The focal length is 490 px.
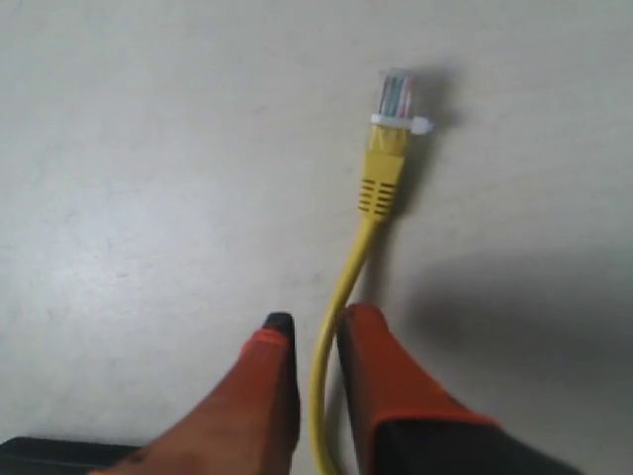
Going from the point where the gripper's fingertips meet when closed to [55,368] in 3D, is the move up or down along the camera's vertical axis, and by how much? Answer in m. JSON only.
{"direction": "down", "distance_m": 0.024}

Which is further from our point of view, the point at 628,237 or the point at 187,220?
the point at 187,220

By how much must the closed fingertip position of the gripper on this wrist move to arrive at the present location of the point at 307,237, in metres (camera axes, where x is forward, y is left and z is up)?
(0.029, 0.004, 0.027)

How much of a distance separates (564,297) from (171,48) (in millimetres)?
139

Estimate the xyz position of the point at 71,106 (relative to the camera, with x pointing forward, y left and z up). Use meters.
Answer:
(0.176, 0.087, 0.039)

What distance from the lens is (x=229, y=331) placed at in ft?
0.524

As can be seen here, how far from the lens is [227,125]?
0.511 ft

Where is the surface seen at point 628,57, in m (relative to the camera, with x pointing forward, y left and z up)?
(0.119, -0.076, 0.038)

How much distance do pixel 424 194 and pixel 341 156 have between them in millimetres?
27

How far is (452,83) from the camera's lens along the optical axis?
13.2 cm

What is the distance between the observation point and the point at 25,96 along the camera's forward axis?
184 millimetres

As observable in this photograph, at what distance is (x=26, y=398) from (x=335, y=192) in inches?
5.89

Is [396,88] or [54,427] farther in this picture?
[54,427]

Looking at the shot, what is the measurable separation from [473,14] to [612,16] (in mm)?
33

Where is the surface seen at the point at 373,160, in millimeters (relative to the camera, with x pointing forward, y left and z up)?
(130, -15, 15)

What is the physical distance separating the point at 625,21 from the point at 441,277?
0.255ft

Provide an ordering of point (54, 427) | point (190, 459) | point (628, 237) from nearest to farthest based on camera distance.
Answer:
1. point (190, 459)
2. point (628, 237)
3. point (54, 427)

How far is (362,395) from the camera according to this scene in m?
0.092

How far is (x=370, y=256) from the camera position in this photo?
143 mm

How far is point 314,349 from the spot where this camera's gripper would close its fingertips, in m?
0.031

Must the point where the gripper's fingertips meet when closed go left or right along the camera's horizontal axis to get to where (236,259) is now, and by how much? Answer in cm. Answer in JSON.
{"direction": "left", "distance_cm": 2.7}

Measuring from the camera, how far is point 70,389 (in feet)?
0.603

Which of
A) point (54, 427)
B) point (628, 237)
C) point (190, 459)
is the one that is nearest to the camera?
point (190, 459)

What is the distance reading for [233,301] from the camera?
0.521 feet

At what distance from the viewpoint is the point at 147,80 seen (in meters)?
0.165

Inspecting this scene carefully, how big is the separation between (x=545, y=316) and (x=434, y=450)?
80 mm

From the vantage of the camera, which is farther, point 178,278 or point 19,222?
point 19,222
